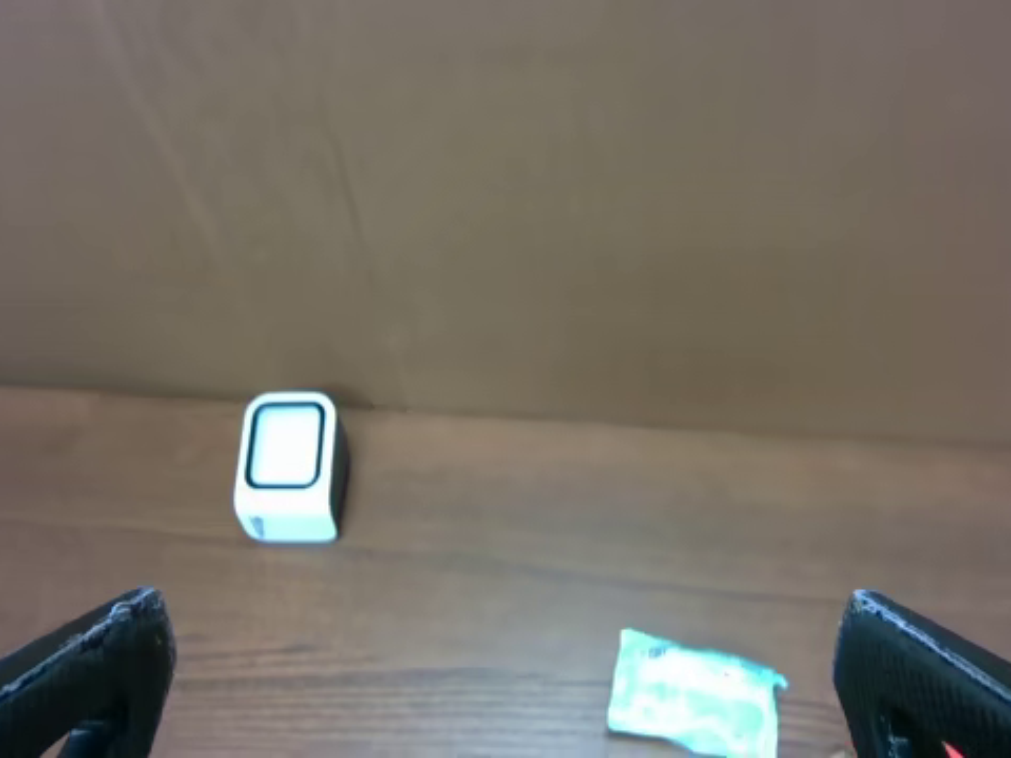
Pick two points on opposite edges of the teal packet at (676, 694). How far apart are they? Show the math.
Real size ≈ 12.2 cm
Edge pixels: (613, 678), (779, 720)
Apparent size = √((779 − 613)² + (720 − 678)²) = 171 px
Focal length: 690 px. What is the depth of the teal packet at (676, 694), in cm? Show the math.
Depth = focal length × real size ÷ apparent size = 690 × 12.2 ÷ 171 = 49.2 cm
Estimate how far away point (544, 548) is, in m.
0.634
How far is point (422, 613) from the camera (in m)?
0.604
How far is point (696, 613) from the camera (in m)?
0.585
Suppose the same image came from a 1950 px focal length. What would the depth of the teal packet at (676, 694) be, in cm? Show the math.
Depth = focal length × real size ÷ apparent size = 1950 × 12.2 ÷ 171 = 139.1 cm
